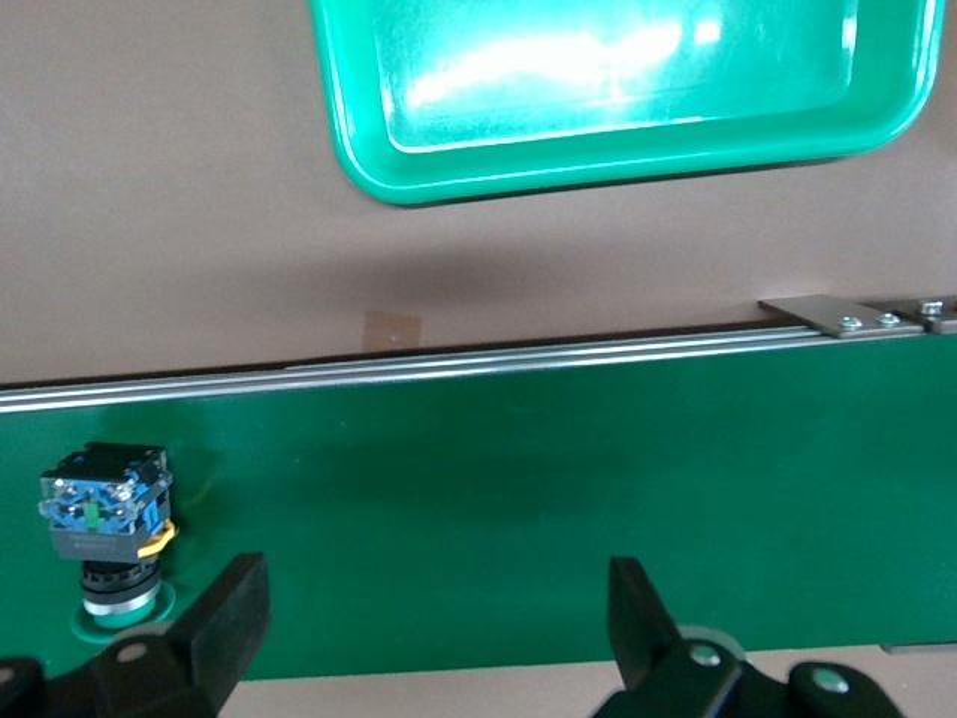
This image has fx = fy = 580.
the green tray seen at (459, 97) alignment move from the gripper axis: 2 millimeters right; 168 millimeters up
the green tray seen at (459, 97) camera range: 266 millimeters
